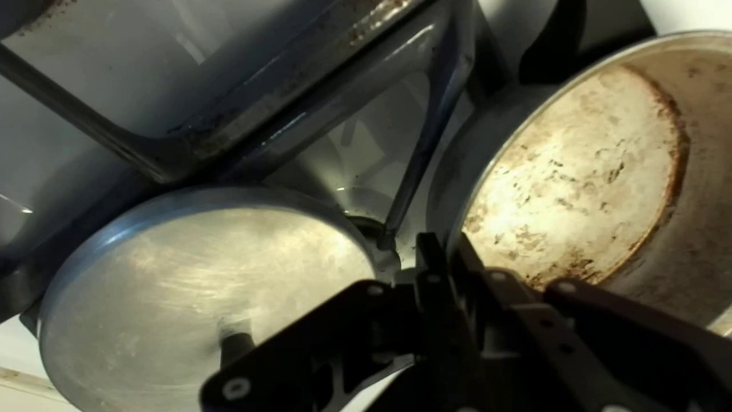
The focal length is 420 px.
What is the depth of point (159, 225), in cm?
16.2
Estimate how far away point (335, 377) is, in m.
0.10
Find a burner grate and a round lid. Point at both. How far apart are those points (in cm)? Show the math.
Burner grate: at (263, 103), depth: about 16.6 cm
Round lid: at (200, 280), depth: about 17.9 cm
Difference across the image: about 7.8 cm
Depth difference = 17.9 - 16.6 = 1.3 cm
Total distance = sqrt(difference across the image^2 + depth difference^2) = sqrt(7.8^2 + 1.3^2) = 7.9 cm
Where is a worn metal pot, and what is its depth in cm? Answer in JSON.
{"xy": [595, 172], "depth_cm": 21.8}
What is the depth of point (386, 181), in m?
0.24
